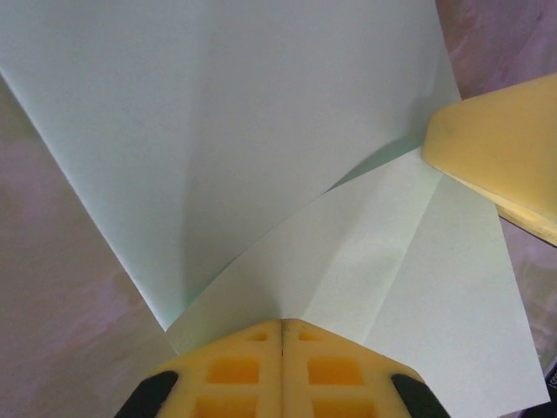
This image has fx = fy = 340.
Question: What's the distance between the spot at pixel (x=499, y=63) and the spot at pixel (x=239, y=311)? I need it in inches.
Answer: about 5.1 inches

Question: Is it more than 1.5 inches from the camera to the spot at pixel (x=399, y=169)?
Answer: yes

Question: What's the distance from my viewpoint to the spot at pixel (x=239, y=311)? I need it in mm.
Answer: about 82 millimeters

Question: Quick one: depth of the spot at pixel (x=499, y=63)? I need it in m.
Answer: about 0.127 meters

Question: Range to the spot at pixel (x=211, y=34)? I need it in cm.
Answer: about 6.4 centimeters

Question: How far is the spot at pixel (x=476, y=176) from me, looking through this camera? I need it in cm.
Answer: about 8.2 centimeters

